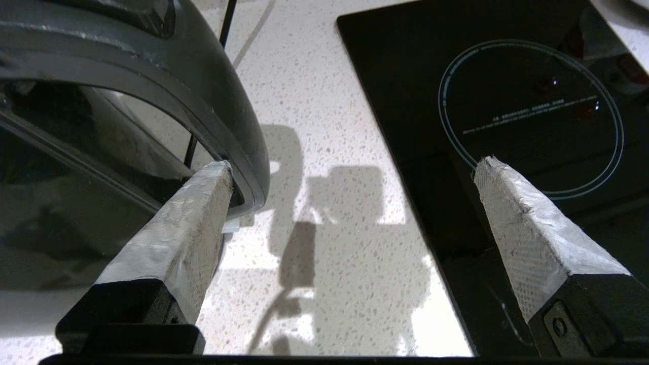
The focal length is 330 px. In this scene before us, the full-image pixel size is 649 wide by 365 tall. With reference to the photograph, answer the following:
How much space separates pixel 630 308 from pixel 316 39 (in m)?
0.36

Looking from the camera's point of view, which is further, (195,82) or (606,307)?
(195,82)

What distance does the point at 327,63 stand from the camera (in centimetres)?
35.1

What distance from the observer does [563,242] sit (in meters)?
0.08

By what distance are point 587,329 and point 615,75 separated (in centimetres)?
42.2

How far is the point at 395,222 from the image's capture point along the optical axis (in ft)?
0.96

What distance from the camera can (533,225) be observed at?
8.9 cm

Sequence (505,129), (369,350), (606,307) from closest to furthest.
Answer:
1. (606,307)
2. (369,350)
3. (505,129)

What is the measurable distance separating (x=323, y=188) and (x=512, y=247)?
0.697 feet

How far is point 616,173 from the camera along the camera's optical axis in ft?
1.04

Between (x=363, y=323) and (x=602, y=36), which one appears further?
(x=602, y=36)

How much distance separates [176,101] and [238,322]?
217mm

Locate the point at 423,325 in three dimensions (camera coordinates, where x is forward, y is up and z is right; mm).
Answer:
(265, -111, 79)

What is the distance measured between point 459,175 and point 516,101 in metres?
0.11

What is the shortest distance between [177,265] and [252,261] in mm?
205

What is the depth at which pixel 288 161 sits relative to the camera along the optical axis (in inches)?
12.25

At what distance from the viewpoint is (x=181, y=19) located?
0.282ft

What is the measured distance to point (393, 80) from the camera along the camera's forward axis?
0.34 meters

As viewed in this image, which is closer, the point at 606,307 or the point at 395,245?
the point at 606,307

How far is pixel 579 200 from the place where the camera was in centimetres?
30.4

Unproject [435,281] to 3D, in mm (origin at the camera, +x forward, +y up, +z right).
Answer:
(278, -79, 93)

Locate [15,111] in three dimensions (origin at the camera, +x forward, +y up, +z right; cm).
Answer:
(8.9, 2.1, -8.5)

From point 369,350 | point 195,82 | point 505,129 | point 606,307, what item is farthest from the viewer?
point 505,129
